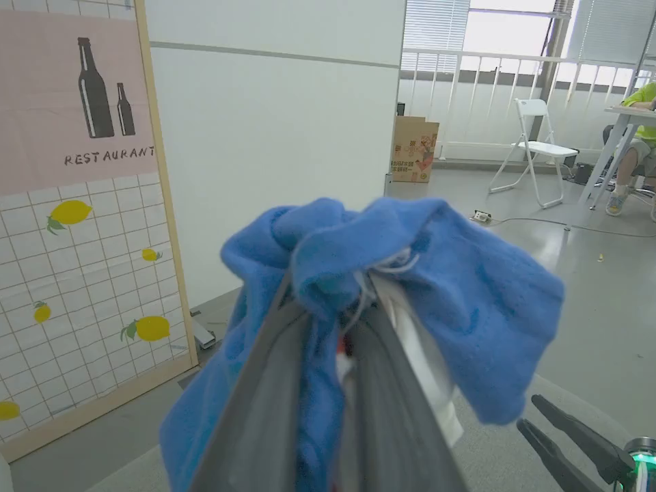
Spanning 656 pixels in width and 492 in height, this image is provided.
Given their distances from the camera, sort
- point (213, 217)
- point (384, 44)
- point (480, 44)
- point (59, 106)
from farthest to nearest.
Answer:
point (480, 44)
point (384, 44)
point (213, 217)
point (59, 106)

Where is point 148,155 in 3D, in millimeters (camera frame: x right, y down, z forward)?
(-397, -201, 711)

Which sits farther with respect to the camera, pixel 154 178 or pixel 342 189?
pixel 342 189

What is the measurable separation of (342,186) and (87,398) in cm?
116.7

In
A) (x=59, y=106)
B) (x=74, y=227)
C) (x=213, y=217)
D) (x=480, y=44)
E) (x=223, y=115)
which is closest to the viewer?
(x=59, y=106)

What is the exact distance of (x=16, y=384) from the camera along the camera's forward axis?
27.28 inches

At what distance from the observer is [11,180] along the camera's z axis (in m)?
0.560

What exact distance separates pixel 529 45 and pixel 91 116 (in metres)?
4.269

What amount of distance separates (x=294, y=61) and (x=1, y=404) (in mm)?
1213

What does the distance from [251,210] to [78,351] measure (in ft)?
2.127

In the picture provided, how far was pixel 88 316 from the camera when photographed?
751 mm

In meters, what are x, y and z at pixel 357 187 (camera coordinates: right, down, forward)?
(0.136, -0.280, 1.577)

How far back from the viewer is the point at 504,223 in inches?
108.61

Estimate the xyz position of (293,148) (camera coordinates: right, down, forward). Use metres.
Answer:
(-0.128, -0.362, 1.215)

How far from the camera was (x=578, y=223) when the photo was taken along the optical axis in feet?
9.074

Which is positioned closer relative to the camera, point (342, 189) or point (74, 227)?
point (74, 227)

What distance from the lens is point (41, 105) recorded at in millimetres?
546

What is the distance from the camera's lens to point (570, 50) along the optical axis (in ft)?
11.170

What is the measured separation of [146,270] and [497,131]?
4094 mm

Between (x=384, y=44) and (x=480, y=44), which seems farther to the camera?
(x=480, y=44)

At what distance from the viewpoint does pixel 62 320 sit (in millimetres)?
715

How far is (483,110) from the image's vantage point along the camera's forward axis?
372.1 centimetres

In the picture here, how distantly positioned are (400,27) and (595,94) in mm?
3485
